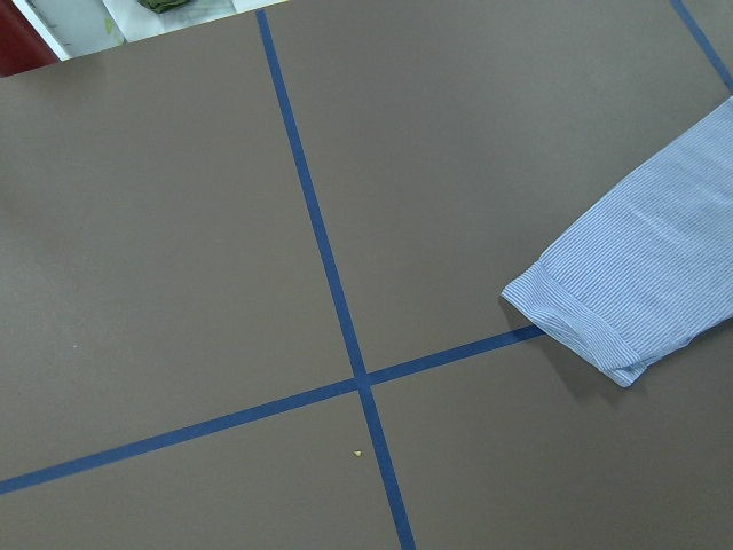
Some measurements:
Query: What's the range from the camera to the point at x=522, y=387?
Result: 16.1 in.
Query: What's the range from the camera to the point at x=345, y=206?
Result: 18.5 in.
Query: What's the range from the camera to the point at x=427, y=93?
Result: 19.9 in.
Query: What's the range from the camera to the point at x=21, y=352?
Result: 17.3 in.
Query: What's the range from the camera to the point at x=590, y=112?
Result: 19.2 in.
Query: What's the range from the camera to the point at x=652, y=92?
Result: 19.3 in.
